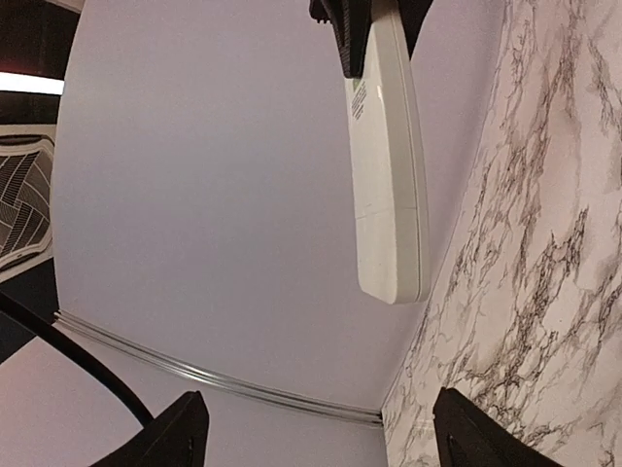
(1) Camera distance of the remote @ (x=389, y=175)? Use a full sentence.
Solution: Along the camera's viewing axis, the remote @ (x=389, y=175) is 0.117m out.
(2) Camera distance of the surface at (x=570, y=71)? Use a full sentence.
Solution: Along the camera's viewing axis, the surface at (x=570, y=71) is 0.272m out.
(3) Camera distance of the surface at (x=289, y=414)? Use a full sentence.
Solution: Along the camera's viewing axis, the surface at (x=289, y=414) is 0.720m out.
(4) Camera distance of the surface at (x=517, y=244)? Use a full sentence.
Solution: Along the camera's viewing axis, the surface at (x=517, y=244) is 0.354m out.
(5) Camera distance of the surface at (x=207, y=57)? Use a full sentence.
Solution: Along the camera's viewing axis, the surface at (x=207, y=57) is 0.567m out.
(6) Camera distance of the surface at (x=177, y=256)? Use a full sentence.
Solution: Along the camera's viewing axis, the surface at (x=177, y=256) is 0.684m out.
